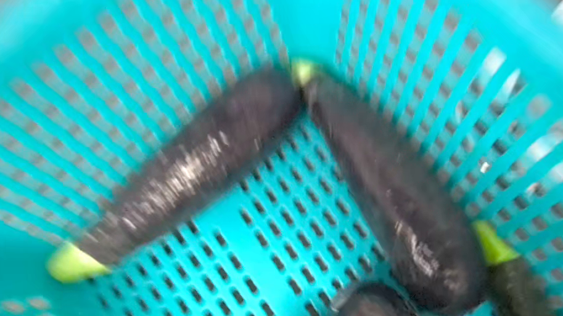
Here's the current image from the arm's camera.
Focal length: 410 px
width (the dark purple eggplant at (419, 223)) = 3.7 cm.
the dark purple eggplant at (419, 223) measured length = 11.5 cm.
